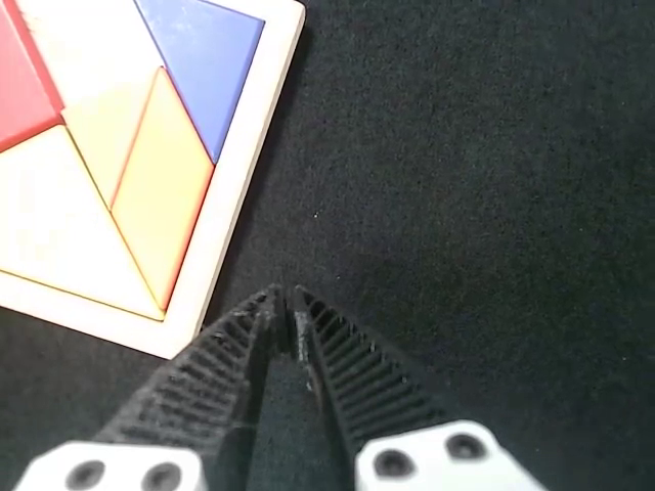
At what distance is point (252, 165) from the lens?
0.153 metres

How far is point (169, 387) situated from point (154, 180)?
0.079 m

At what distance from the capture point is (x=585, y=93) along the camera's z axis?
160mm

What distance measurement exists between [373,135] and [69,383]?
5.07 inches

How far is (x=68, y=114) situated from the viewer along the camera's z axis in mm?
150

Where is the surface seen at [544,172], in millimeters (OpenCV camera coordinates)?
(71, -25, 159)

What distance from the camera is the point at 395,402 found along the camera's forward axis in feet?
0.298

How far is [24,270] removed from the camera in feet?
0.488

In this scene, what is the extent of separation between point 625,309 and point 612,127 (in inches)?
2.48

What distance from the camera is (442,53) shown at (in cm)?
15.8

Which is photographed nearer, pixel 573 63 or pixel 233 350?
pixel 233 350

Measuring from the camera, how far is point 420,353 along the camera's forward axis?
0.511ft

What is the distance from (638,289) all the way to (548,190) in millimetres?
46

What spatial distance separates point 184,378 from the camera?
9.7cm

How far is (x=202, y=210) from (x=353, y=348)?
7.4 centimetres

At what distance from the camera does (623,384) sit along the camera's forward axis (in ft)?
0.522

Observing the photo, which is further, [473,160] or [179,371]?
[473,160]

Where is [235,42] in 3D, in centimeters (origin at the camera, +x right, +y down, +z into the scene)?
(-3.3, -6.7, 15.2)

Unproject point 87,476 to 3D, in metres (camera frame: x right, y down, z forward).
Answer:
(-0.040, 0.037, 0.074)

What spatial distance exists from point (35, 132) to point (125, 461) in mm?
121
